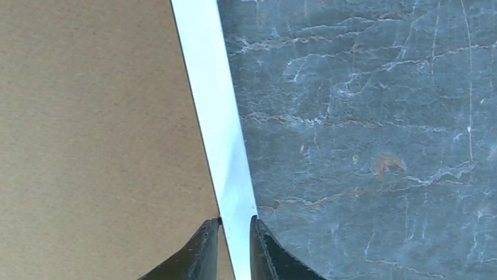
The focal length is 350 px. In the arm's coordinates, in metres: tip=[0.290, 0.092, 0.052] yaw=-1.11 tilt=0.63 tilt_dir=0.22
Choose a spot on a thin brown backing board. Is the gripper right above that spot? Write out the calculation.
Thin brown backing board: pixel (53, 185)
Going straight down, the gripper lands at: (223, 205)
Error right in the picture ~ -0.081 m
Error up in the picture ~ 0.012 m
Picture right, in the arm's axes = (cos(yaw), sin(yaw)) = (cos(-1.11), sin(-1.11)) = (0.445, -0.896)
Picture up, in the arm's axes = (-sin(yaw), cos(yaw)) = (0.896, 0.445)
Move = error right * picture right + error up * picture up = -0.081 * (0.445, -0.896) + 0.012 * (0.896, 0.445) = (-0.025, 0.078) m
Goal = tip + move = (0.290, 0.092) + (-0.025, 0.078) = (0.265, 0.170) m
Length of the move = sqrt((-0.025)**2 + 0.078**2) = 0.082 m
Lined up (within 0.02 m)? 0.082 >= 0.02, so no
